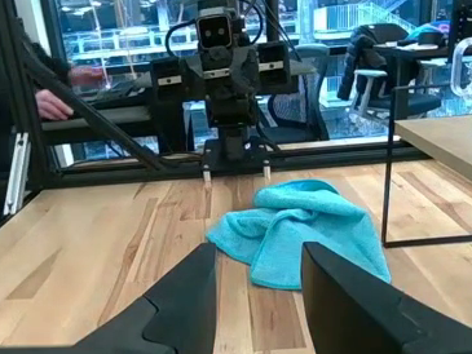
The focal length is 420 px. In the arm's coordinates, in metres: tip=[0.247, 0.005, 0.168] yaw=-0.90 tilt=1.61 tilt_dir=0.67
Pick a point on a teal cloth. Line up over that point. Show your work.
Teal cloth: at (303, 213)
Where the gripper would land: below the picture
Error right in the picture: about 0.077 m
Error up in the picture: about 0.383 m
Picture right, in the arm's axes = (cos(yaw), sin(yaw)) = (cos(-0.90), sin(-0.90)) = (0.622, -0.783)
Picture up, in the arm's axes = (-sin(yaw), cos(yaw)) = (0.783, 0.622)
Move = error right * picture right + error up * picture up = 0.077 * (0.622, -0.783) + 0.383 * (0.783, 0.622) = (0.348, 0.178) m
Target = tip + move = (0.247, 0.005) + (0.348, 0.178) = (0.595, 0.183) m
Distance to move = sqrt(0.348^2 + 0.178^2) = 0.391 m
Lined up before moving (within 0.02 m)? 0.391 >= 0.02, so no
